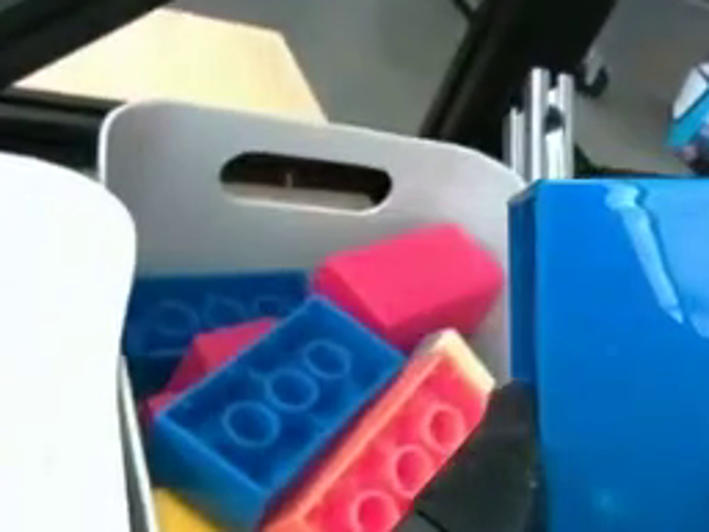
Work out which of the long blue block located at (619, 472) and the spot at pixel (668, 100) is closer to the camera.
the long blue block located at (619, 472)
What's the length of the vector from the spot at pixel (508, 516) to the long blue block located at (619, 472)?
1.9 centimeters
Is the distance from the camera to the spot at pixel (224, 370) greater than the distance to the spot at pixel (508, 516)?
yep
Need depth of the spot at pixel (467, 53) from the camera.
33.3 centimeters
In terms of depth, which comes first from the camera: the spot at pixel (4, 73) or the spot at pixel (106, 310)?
the spot at pixel (106, 310)
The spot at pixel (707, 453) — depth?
8.4 centimeters
